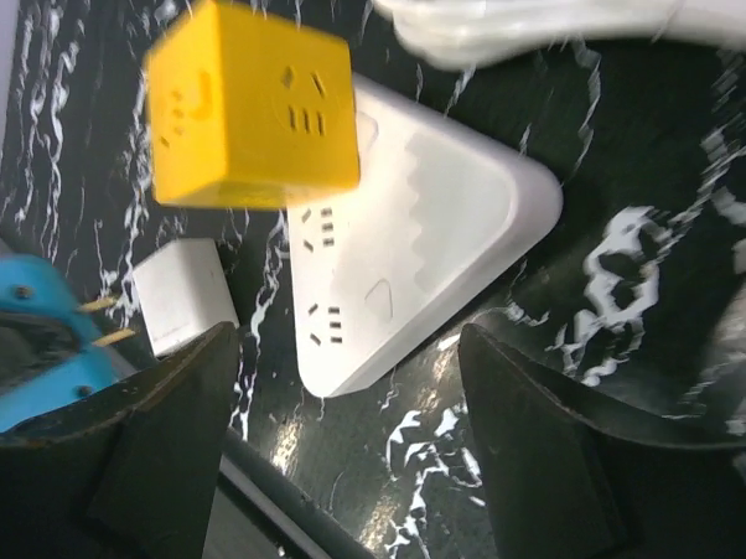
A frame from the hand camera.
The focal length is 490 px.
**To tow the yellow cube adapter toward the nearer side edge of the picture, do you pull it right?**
No.

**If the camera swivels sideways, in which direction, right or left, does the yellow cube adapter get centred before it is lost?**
Left.

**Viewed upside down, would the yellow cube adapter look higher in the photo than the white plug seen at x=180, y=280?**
No.

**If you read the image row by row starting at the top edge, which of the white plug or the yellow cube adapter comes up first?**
The yellow cube adapter.

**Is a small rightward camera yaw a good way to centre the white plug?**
No.

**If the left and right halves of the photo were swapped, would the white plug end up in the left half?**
No.

